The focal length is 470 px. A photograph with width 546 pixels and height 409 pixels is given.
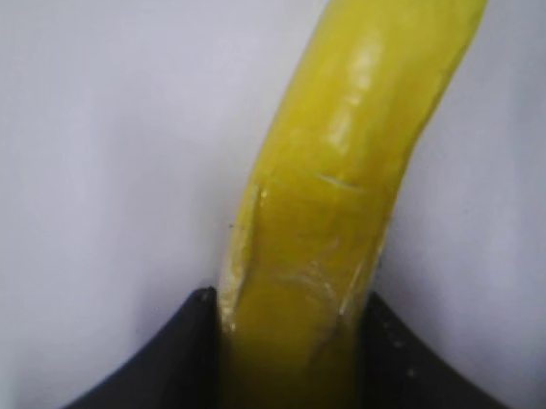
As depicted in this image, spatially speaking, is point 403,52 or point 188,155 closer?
point 403,52

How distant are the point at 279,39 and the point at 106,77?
0.162ft

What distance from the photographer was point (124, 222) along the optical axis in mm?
134

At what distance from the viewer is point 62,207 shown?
0.133m

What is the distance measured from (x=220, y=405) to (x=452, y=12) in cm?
9.4

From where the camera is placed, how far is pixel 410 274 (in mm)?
135

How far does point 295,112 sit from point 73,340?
0.301ft

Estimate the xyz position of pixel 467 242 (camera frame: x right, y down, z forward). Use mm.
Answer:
(55, 11, 135)

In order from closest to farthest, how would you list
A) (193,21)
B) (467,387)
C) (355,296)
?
(467,387), (355,296), (193,21)

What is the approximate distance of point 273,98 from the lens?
5.23 inches

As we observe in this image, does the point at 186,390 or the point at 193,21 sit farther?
the point at 193,21

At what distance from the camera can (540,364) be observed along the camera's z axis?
13.6 cm

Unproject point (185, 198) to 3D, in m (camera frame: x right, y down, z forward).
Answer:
(-0.025, -0.002, 0.134)

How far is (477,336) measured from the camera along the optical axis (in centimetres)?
13.6

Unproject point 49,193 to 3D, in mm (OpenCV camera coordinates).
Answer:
(-62, -3, 133)

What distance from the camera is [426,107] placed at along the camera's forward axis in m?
0.096

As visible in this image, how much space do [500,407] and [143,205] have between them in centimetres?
9.9

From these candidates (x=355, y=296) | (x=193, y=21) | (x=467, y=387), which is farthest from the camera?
(x=193, y=21)

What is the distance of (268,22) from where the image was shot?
13.2 centimetres

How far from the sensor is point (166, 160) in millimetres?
133

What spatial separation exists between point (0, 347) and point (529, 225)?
153mm

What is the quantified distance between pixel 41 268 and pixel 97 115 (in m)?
0.046
